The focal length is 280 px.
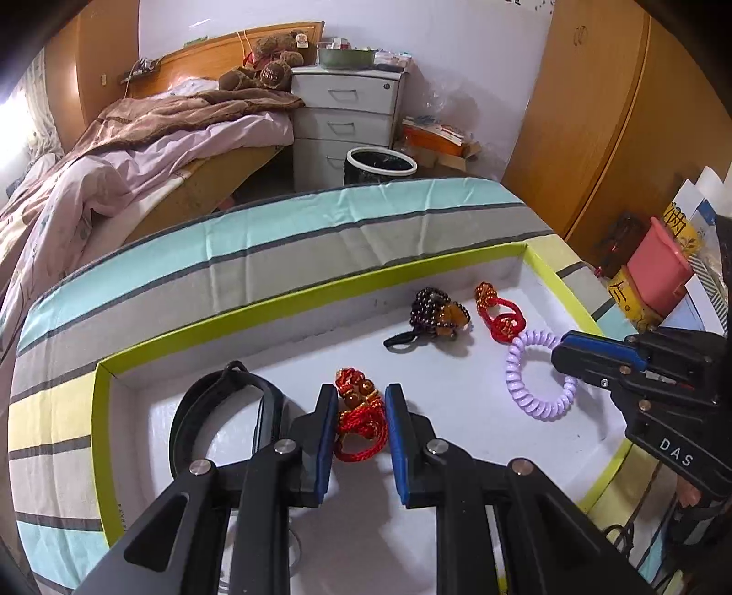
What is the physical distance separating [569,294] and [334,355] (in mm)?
157

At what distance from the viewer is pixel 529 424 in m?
0.129

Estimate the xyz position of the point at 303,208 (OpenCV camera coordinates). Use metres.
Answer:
(-0.050, -0.092, 0.216)

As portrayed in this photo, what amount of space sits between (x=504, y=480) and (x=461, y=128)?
5.027ft

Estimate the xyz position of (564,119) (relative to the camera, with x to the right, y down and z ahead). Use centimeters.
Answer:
(71.4, -71.4, 60.5)

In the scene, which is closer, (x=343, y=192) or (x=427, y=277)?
(x=427, y=277)

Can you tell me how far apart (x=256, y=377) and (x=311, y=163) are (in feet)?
3.729

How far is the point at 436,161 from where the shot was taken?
1.096 meters

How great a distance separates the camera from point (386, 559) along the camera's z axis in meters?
0.088

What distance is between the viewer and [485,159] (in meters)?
1.222

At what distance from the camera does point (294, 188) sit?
3.689ft

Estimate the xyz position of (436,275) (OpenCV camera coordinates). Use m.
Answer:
(0.043, -0.026, 0.159)

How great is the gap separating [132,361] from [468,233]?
257 millimetres

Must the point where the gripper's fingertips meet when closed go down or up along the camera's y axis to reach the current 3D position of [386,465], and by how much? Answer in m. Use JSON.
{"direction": "down", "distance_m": 0.030}

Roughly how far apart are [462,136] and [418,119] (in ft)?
0.756

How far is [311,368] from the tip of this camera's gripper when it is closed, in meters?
0.029

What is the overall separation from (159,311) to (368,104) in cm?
99.7

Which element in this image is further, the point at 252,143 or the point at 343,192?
the point at 252,143

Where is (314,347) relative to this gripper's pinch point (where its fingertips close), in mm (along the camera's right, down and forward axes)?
(-25, -21, 15)

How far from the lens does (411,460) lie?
7.1 centimetres

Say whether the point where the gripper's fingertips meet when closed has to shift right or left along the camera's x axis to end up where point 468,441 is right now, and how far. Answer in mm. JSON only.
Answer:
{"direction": "right", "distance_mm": 52}

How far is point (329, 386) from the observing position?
11.0 centimetres

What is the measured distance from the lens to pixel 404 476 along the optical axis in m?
0.067

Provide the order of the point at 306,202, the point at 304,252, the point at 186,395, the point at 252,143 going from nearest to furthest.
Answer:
the point at 186,395 < the point at 304,252 < the point at 306,202 < the point at 252,143

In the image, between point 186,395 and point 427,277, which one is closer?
point 186,395

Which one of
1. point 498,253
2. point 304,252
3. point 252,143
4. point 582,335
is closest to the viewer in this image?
point 582,335

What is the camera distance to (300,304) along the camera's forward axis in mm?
131
